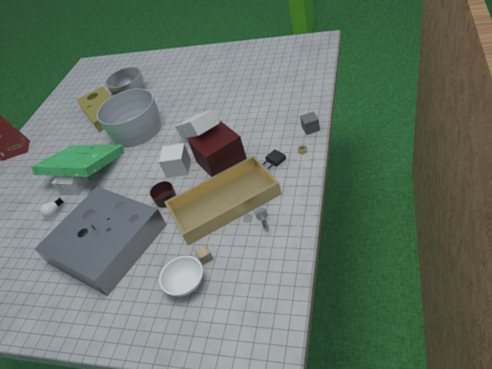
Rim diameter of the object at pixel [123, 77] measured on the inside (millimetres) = 99
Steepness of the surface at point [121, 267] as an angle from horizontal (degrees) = 90
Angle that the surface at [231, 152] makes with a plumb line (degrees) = 0
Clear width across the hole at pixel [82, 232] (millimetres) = 23
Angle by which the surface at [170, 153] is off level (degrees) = 0
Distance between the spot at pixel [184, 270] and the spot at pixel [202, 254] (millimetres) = 45
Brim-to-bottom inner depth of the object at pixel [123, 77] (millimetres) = 49
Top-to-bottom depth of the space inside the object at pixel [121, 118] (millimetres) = 79
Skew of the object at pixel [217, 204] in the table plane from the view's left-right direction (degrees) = 27
